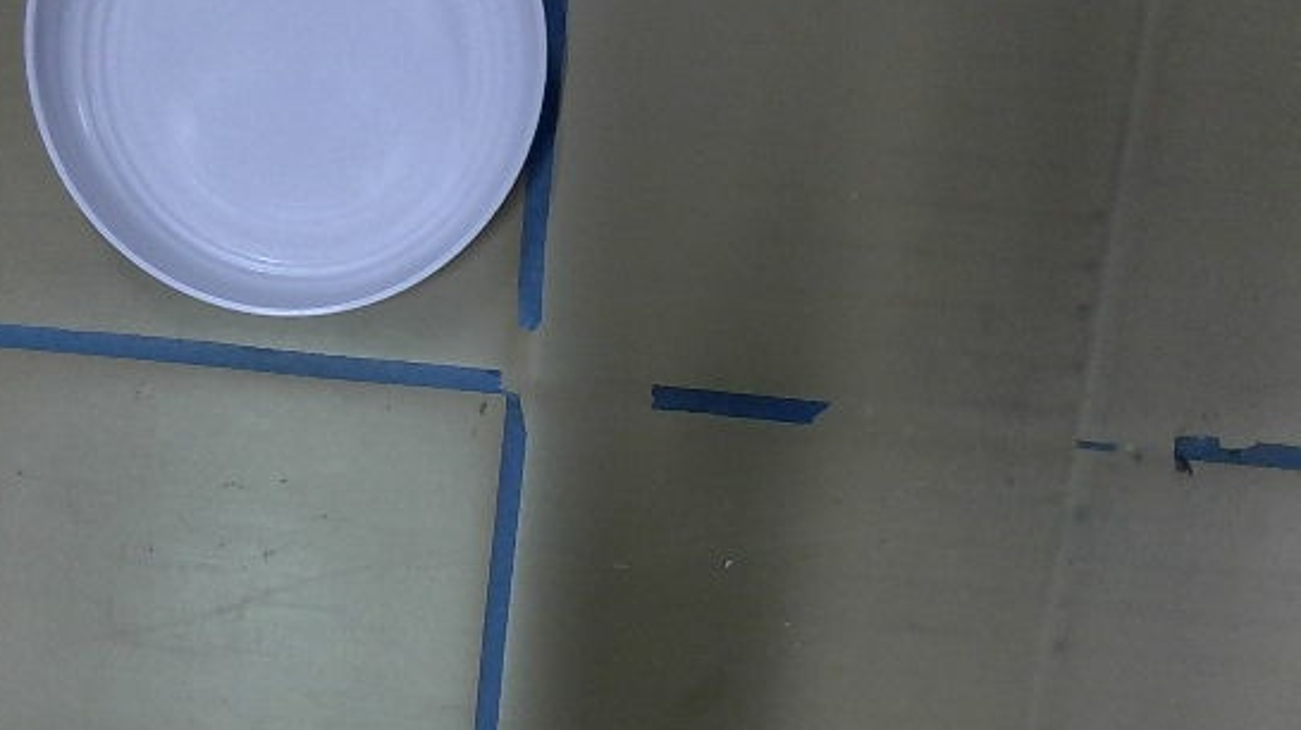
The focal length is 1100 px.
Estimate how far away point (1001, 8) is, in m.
0.442
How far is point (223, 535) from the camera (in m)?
0.474
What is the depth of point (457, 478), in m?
0.470
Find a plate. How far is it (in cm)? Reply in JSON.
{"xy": [285, 70], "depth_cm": 44.1}
